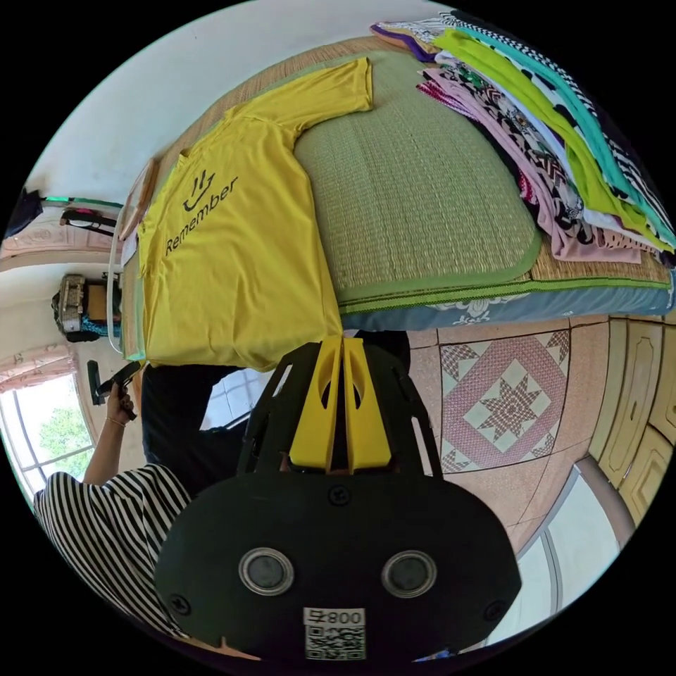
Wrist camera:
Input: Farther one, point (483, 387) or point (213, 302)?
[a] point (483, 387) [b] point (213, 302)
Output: a
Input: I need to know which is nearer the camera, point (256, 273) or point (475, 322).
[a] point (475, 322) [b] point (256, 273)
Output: a
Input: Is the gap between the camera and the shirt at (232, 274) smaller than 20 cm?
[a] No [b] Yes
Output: a
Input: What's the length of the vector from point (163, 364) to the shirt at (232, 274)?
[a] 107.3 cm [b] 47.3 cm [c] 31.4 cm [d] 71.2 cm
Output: b
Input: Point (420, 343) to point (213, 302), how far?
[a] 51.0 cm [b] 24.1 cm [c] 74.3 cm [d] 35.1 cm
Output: c
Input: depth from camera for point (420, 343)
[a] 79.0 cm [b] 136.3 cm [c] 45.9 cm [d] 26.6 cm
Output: a
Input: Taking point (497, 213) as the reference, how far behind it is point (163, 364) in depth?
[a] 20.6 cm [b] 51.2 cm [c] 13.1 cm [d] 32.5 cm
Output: d
